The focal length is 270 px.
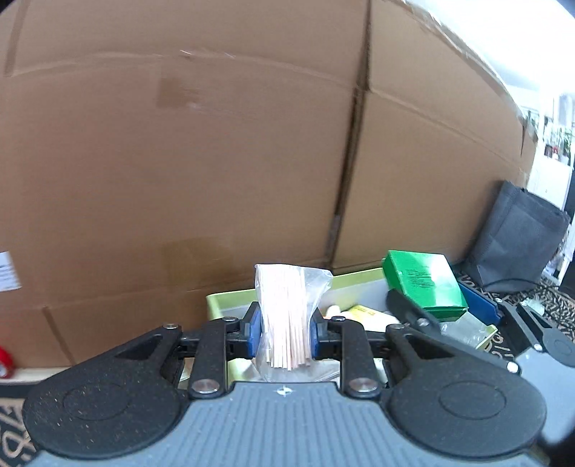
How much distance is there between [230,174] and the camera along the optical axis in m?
0.25

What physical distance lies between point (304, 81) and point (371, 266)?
0.31 metres

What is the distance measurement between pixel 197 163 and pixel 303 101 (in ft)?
0.42

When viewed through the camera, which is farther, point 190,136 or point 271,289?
point 190,136

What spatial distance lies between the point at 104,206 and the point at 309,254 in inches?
9.97

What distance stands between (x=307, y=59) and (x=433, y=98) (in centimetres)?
23.5

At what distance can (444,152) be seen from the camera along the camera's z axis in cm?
39.2

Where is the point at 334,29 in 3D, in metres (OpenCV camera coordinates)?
(0.053, -0.239, 0.221)

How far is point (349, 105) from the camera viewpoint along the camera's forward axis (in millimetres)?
278

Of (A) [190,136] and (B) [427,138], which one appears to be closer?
(A) [190,136]

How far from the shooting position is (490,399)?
41 millimetres

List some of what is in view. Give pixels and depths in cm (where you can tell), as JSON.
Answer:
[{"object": "red tape roll", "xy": [5, 361]}, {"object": "lime-green bin", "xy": [230, 300], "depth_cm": 27.3}]

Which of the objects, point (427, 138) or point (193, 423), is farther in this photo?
point (427, 138)

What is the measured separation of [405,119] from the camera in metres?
0.32

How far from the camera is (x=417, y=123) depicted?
33.4 cm

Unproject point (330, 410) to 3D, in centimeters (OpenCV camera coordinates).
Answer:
(1.0, 3.6, 5.0)

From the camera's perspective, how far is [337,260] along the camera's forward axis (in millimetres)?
381

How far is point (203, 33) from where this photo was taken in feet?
0.57
